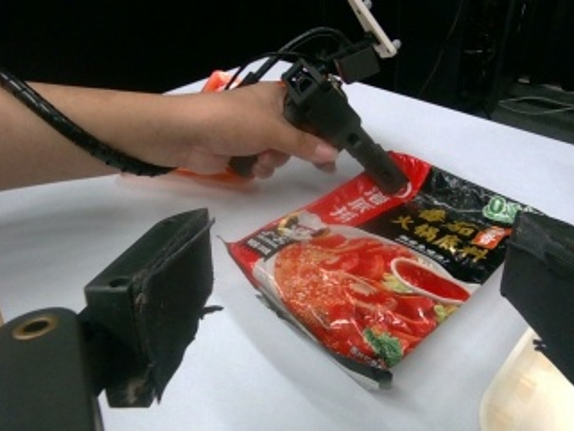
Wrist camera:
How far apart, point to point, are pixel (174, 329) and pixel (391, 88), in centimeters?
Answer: 174 centimeters
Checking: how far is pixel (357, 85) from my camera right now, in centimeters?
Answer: 57 centimeters
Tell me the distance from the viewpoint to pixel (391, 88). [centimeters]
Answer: 166 centimeters
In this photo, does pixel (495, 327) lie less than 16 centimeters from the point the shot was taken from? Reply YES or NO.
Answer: NO
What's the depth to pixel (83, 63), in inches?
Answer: 41 inches
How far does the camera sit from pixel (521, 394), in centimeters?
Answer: 20 centimeters
